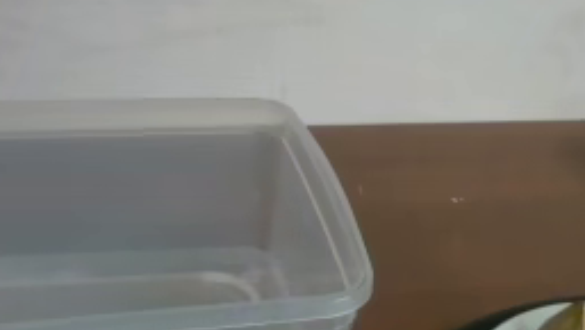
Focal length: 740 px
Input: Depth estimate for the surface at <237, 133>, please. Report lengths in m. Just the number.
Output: 0.396
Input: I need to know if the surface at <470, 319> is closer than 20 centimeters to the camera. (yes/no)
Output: No.
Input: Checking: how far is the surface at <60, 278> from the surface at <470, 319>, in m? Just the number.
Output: 0.230
